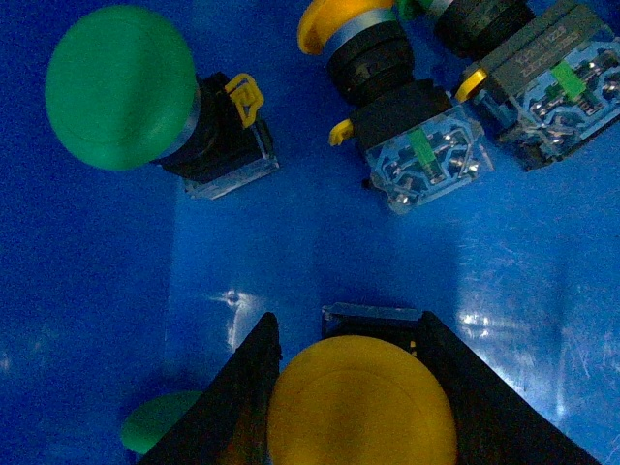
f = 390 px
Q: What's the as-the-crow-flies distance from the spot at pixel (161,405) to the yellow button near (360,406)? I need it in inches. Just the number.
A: 4
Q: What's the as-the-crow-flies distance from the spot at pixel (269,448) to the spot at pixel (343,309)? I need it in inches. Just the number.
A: 3
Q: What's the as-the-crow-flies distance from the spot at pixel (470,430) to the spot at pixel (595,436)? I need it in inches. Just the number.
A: 4
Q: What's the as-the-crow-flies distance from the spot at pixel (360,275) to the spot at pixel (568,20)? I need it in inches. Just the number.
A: 4
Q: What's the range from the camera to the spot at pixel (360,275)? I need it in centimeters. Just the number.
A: 15
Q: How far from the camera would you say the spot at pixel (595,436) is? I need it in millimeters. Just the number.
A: 137
